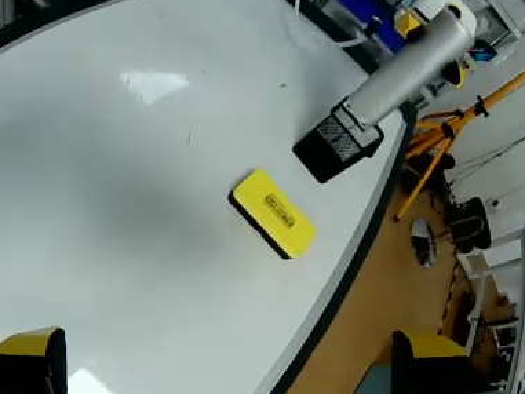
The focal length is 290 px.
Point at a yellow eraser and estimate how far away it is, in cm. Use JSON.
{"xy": [256, 196], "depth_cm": 33.1}
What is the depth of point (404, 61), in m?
0.239
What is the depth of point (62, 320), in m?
0.229
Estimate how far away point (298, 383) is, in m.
1.100
